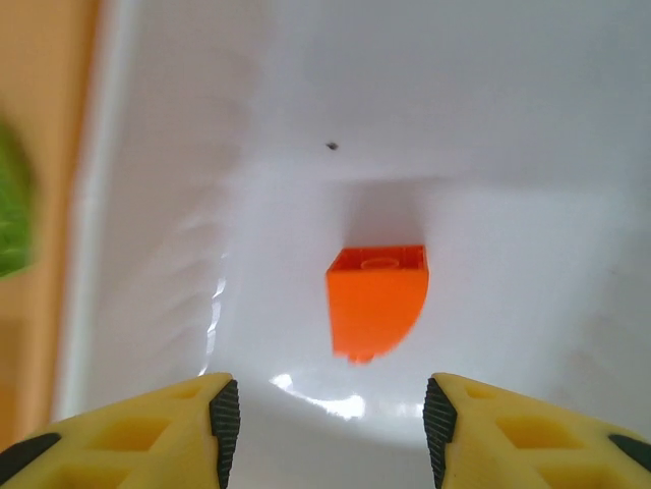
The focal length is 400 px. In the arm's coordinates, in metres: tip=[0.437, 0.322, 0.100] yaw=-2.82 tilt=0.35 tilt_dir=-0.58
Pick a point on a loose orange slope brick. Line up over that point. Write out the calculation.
Loose orange slope brick: pixel (377, 302)
Spot straight below the gripper: (353, 336)
Error right in the picture ≈ 0.007 m
Error up in the picture ≈ 0.012 m
Picture right, in the arm's axes = (cos(yaw), sin(yaw)) = (cos(-2.82), sin(-2.82)) = (-0.949, -0.316)
Picture up, in the arm's axes = (-sin(yaw), cos(yaw)) = (0.316, -0.949)
Move = error right × picture right + error up × picture up = 0.007 × (-0.949, -0.316) + 0.012 × (0.316, -0.949) = (-0.003, -0.014) m
New position = tip + move = (0.437, 0.322) + (-0.003, -0.014) = (0.434, 0.308) m
Length of the move = √((-0.003)² + (-0.014)²) = 0.014 m
Lined up to begin with (within 0.02 m)? 0.014 < 0.02, so yes
